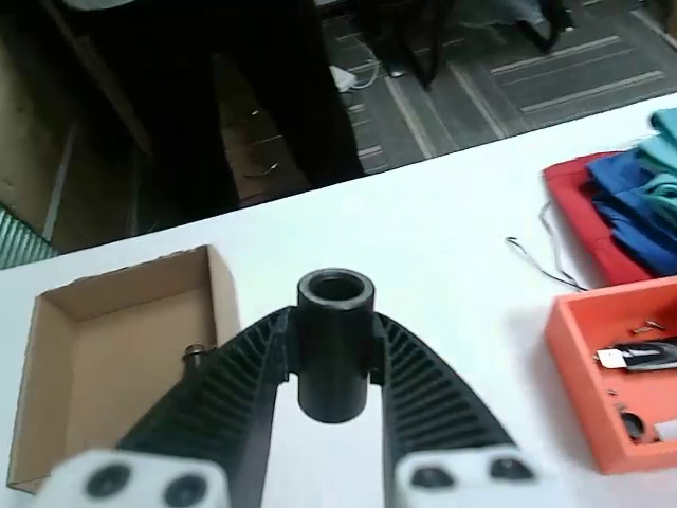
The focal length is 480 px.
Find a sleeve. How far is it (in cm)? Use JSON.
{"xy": [335, 365], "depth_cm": 13.3}
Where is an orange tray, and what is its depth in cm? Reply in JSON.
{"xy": [592, 414], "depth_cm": 28.5}
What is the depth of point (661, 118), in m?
0.364
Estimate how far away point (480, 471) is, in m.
0.077
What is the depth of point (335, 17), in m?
1.865
